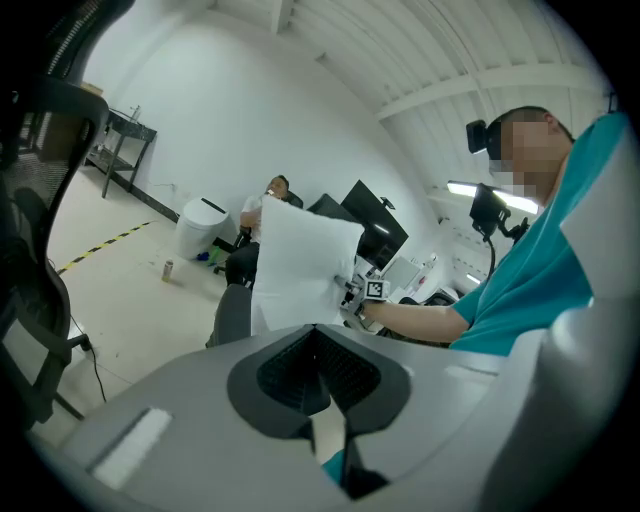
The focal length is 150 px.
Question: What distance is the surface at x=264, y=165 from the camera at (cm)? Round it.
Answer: around 153 centimetres

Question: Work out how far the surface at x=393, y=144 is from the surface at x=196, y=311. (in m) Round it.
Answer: around 3.06 metres

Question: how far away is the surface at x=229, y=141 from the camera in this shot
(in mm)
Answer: around 1300 millimetres

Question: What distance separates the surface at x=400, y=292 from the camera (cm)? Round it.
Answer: around 204 centimetres

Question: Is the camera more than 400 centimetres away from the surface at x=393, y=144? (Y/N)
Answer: N

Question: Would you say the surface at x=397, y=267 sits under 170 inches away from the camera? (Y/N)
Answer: Y

